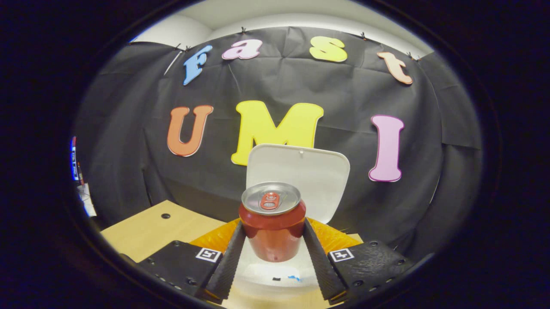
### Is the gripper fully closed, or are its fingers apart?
Its fingers are apart, with a can between them.

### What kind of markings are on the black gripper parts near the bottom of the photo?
They carry small black-and-white square markers.

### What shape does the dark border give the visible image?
The dark border leaves a rounded, oval-shaped view typical of a fisheye lens.

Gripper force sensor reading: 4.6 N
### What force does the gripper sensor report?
4.6 N

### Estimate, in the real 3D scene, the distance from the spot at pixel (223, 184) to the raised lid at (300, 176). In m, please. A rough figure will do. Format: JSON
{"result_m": 0.44}

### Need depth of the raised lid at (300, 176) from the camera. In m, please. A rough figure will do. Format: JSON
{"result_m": 0.25}

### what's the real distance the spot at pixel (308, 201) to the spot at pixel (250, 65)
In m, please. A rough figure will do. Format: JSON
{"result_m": 0.69}

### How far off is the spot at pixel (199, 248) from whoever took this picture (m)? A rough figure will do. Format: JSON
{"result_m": 0.06}

